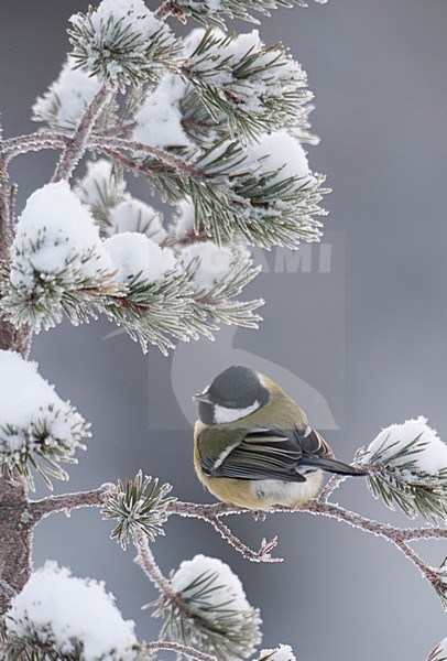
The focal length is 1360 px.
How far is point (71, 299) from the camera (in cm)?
58.4
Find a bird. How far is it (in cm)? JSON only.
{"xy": [259, 444], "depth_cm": 81.6}
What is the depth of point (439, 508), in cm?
68.9
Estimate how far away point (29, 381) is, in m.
0.61
